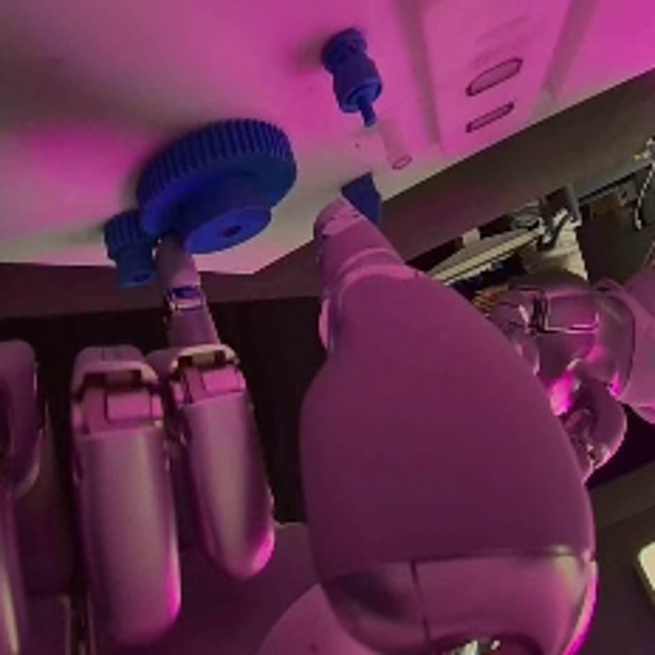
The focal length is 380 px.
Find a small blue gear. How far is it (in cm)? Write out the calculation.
Location: (218, 184)
Endpoints: (141, 212), (294, 161)
Size in the image = √((294 - 141)² + (212 - 161)²) = 161 px
True size ≈ 5.4 cm
Distance from the camera = focal length × true size / size in the image = 380 × 5.4 / 161 = 12.7 cm
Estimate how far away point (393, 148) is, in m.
0.147
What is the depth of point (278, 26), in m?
0.085
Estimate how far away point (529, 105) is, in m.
0.154
